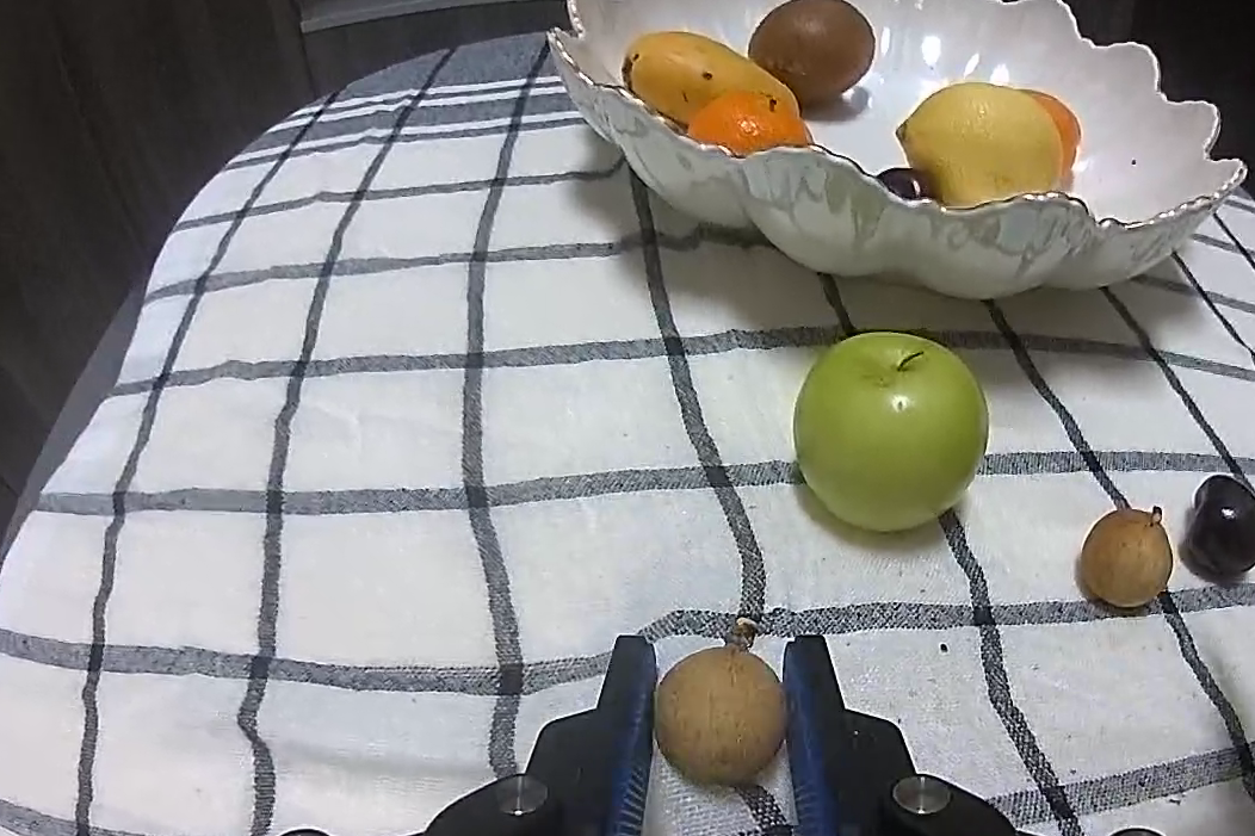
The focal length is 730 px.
| the white scalloped bowl seen at (1147, 180) camera range (millimeters) | 269 |
| the green apple seen at (889, 412) - width (millimeters) | 46 |
| the green apple seen at (889, 412) distance from lens (millimeters) | 160 |
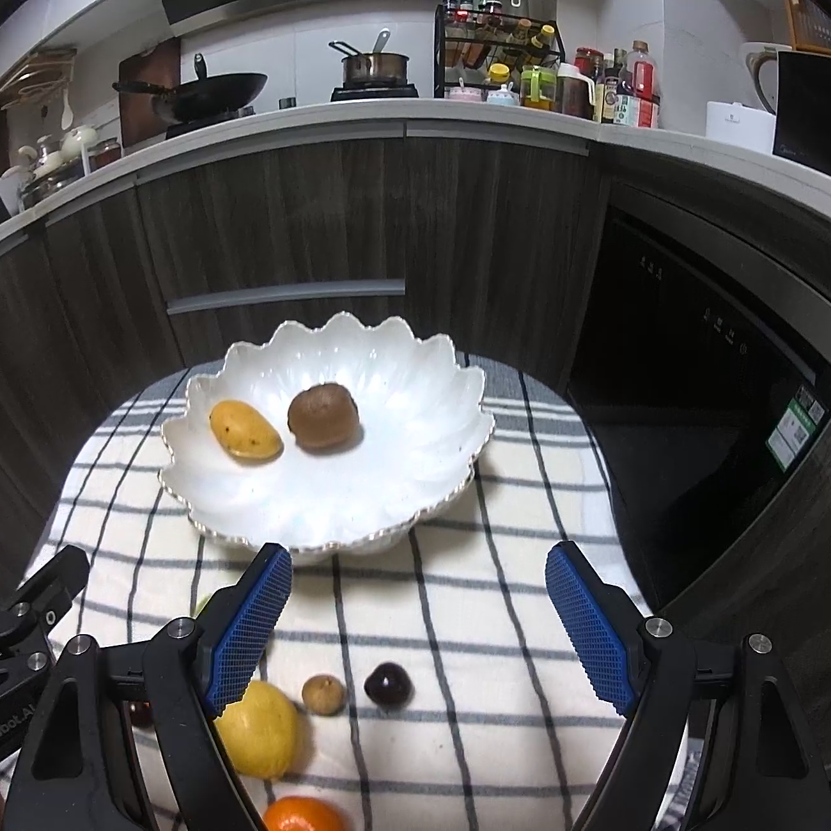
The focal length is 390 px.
| the brown round kiwi seen at (321, 413) camera range (millimeters) | 332 |
| the brown round kiwi seen at (321, 413) - width (millimeters) | 64 |
| the bowl seen at (357, 497) distance from lens (millimeters) | 323 |
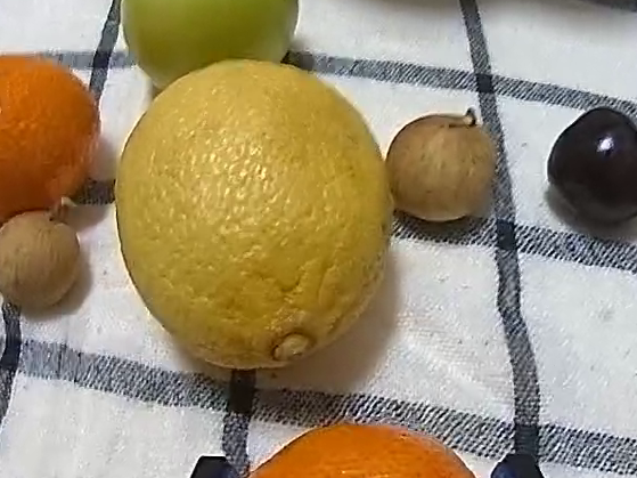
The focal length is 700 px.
| the lemon seen at (254, 201) camera range (millimeters) | 113 |
| the lemon seen at (254, 201) - width (millimeters) | 51 |
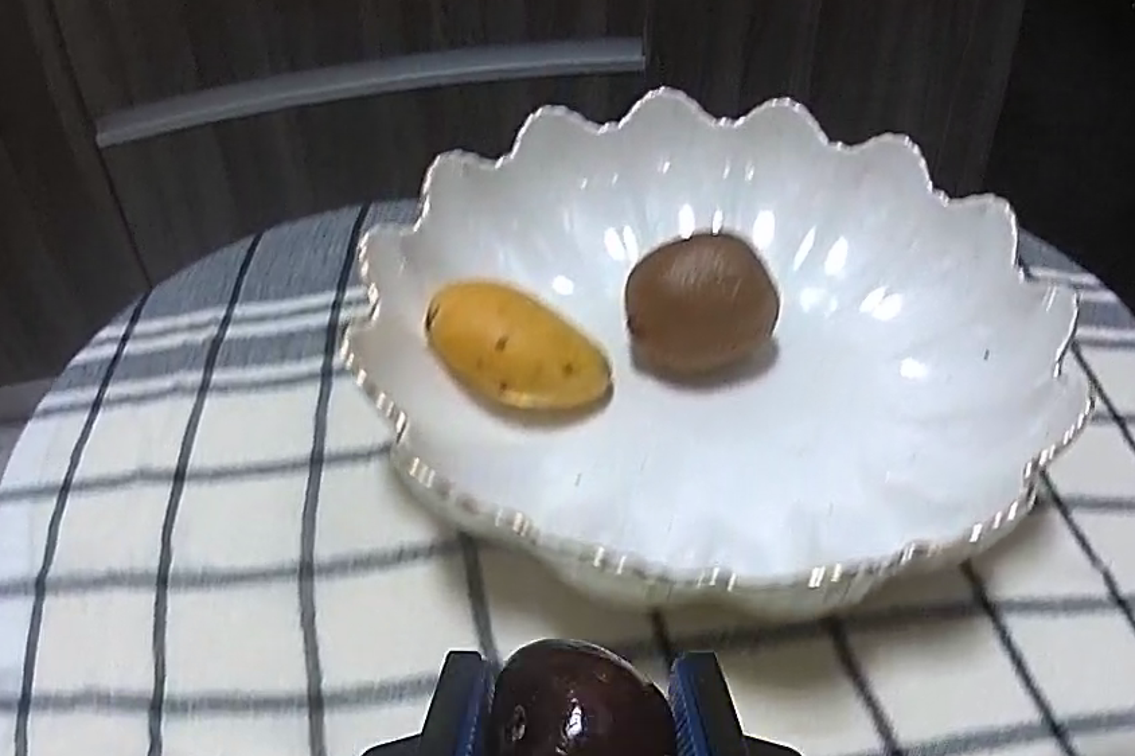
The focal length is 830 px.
| the white scalloped bowl seen at (913, 398) camera range (millimeters) | 336 |
| the yellow mango seen at (510, 350) - width (millimeters) | 43 |
